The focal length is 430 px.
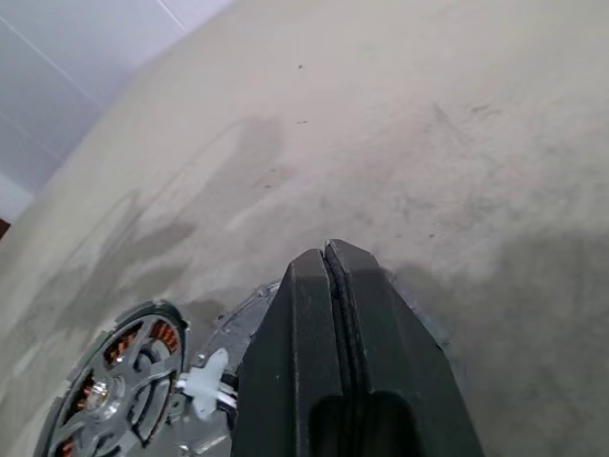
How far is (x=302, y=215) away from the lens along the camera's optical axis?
0.714 ft

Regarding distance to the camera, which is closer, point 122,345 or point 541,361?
point 541,361

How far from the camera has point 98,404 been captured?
17.2 centimetres

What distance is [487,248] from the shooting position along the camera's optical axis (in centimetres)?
14.7

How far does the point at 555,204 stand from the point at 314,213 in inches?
4.10

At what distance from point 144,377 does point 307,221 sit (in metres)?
0.100

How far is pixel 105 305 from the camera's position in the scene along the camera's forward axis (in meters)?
0.300

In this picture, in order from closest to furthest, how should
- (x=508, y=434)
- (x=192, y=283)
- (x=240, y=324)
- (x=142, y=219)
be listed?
(x=508, y=434) < (x=240, y=324) < (x=192, y=283) < (x=142, y=219)

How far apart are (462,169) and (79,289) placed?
313 mm

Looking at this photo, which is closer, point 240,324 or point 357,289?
point 357,289

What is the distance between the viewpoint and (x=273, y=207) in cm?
23.7

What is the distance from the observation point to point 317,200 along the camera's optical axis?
0.218 m

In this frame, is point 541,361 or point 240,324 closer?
point 541,361

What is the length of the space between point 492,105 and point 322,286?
0.143 metres

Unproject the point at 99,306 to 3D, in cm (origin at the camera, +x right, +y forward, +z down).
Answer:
(-14.8, 30.5, 5.6)

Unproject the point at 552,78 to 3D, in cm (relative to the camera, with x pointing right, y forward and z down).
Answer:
(9.8, 17.1, -5.9)

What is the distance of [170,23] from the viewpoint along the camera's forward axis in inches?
30.05

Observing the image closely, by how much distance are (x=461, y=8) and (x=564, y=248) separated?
16.3 cm

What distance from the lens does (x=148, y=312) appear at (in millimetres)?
191

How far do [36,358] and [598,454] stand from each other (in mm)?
354

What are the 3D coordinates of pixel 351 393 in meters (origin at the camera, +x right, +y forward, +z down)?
(0.007, 0.061, 0.023)

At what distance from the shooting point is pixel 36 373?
1.011 feet

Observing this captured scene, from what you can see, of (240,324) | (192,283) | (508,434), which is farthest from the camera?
(192,283)
